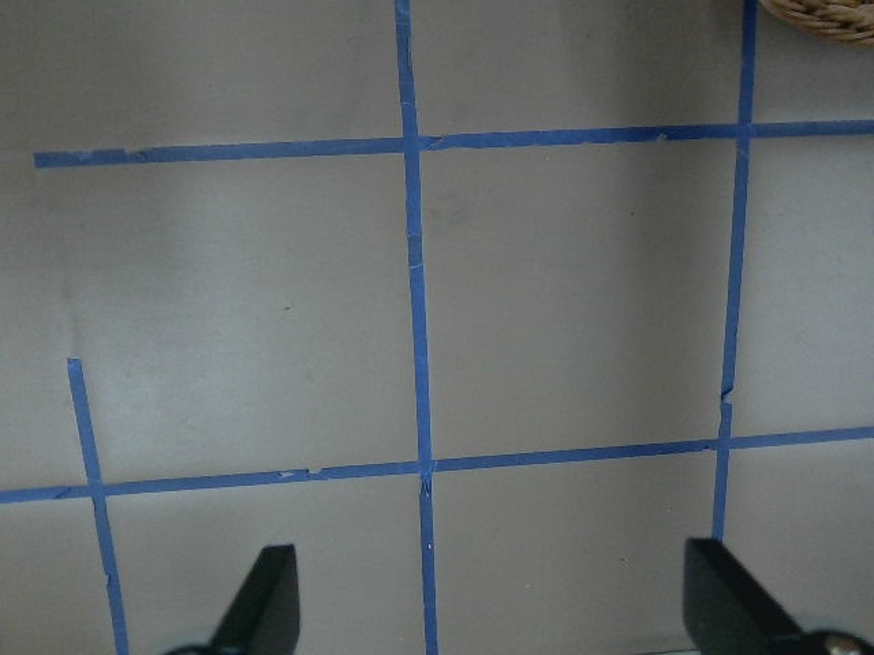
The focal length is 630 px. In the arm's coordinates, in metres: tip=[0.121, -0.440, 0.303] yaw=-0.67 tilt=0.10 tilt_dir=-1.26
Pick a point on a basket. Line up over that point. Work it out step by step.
Basket: pixel (844, 21)
Going straight down, the gripper lands at: (424, 342)
Error right in the picture ≈ 0.242 m
Error up in the picture ≈ 0.197 m
Picture right, in the arm's axes = (cos(yaw), sin(yaw)) = (cos(-0.67), sin(-0.67)) = (0.784, -0.621)
Picture up, in the arm's axes = (-sin(yaw), cos(yaw)) = (0.621, 0.784)
Move = error right · picture right + error up · picture up = 0.242 · (0.784, -0.621) + 0.197 · (0.621, 0.784) = (0.312, 0.004) m
New position = tip + move = (0.121, -0.440) + (0.312, 0.004) = (0.433, -0.436) m
Length of the move = √(0.312² + 0.004²) = 0.312 m
Lined up to begin with (within 0.02 m)? 0.312 ≥ 0.02, so no
